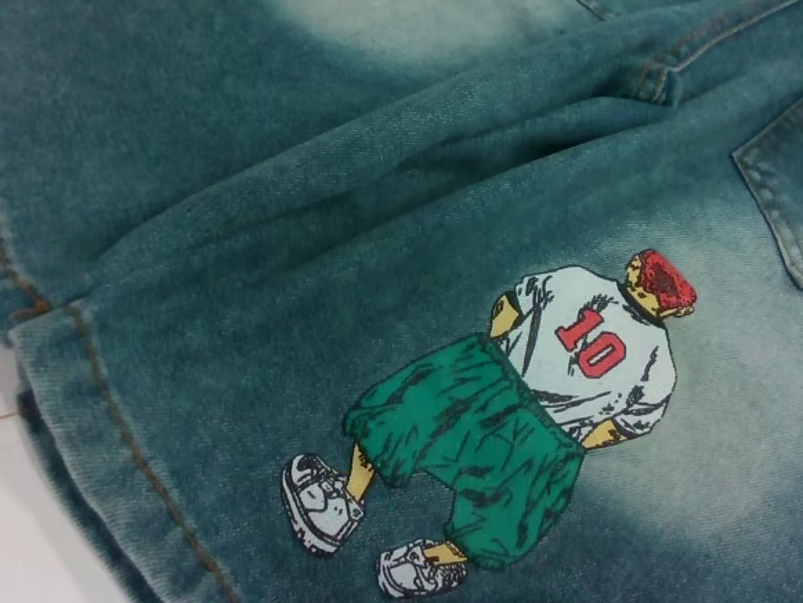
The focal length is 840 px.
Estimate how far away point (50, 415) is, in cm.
20.0
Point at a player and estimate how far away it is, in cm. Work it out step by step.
Location: (513, 423)
Opposite edges: (440, 352), (570, 496)
Apparent span = sqrt((570 - 440)**2 + (496 - 352)**2) = 194 px
Actual span ~ 5.3 cm
Distance from the camera = focal length * actual span / apparent span = 840 * 5.3 / 194 = 22.9 cm
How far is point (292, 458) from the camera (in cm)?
21.7
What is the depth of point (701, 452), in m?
0.257
